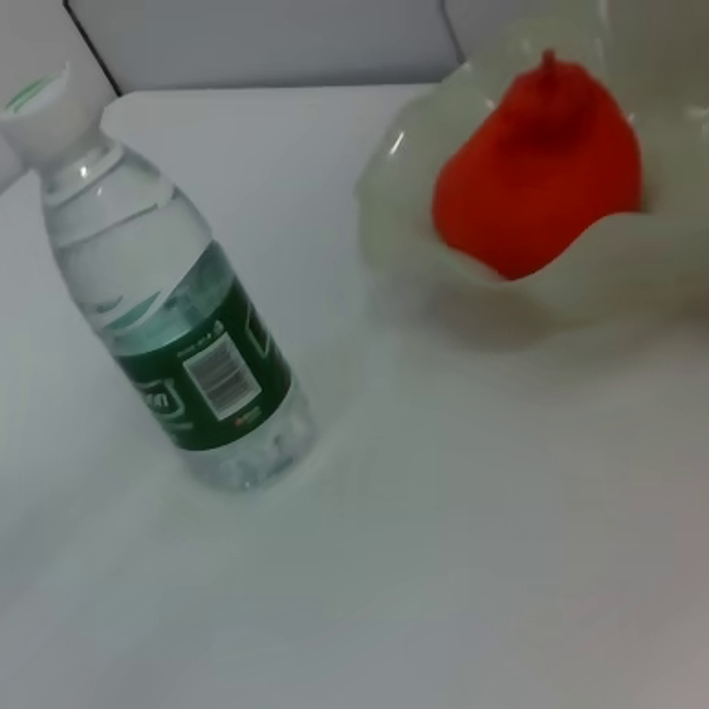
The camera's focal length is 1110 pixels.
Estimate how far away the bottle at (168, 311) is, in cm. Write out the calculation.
True span: about 18.0 cm
Edge pixels: (37, 82), (266, 481)
Span in the image = sqrt((266 - 37)^2 + (481 - 82)^2) = 460 px
Distance from the camera = focal length * true span / span in the image = 1110 * 18.0 / 460 = 43.4 cm
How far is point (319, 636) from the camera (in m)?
0.388
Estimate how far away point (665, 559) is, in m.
0.341
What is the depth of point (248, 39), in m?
0.795
